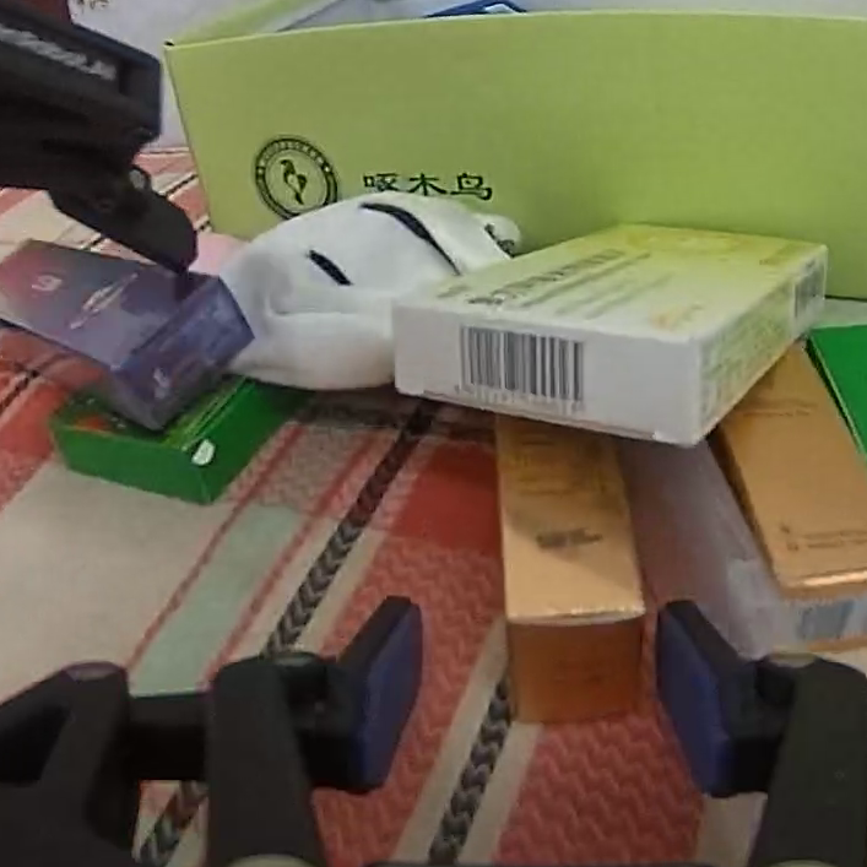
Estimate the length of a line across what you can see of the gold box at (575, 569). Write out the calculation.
Real span: about 2.4 cm
Edge pixels: (502, 573), (640, 566)
Apparent span = sqrt((640 - 502)^2 + (573 - 566)^2) = 138 px
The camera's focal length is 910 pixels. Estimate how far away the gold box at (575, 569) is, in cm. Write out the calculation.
Depth = focal length * real span / apparent span = 910 * 2.4 / 138 = 15.8 cm
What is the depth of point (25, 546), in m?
0.218
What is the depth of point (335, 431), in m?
0.245
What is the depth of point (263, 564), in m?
0.206
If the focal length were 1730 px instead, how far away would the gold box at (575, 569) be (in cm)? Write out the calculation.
Depth = focal length * real span / apparent span = 1730 * 2.4 / 138 = 30.1 cm
